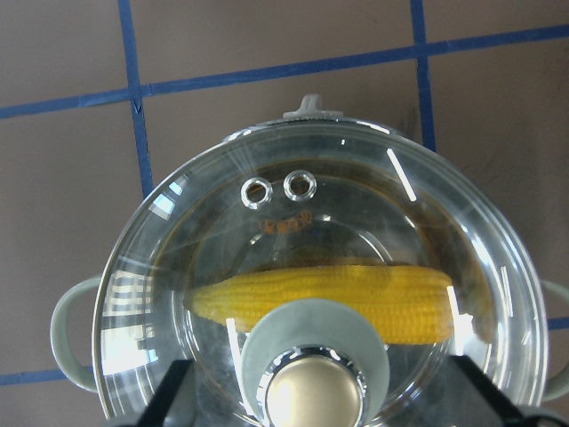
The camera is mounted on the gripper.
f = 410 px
Of the spot at (x=380, y=56) and the spot at (x=485, y=381), which has the smaller depth?
Answer:
the spot at (x=485, y=381)
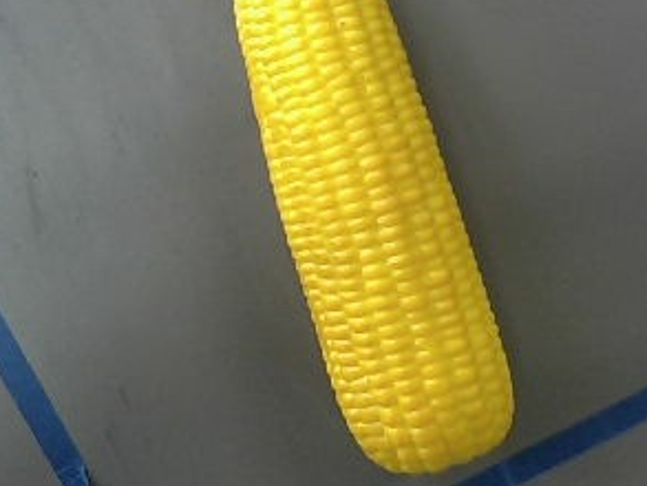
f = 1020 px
Of the spot at (x=71, y=378) and the spot at (x=372, y=175), which has the smaller depth?
Answer:
the spot at (x=372, y=175)
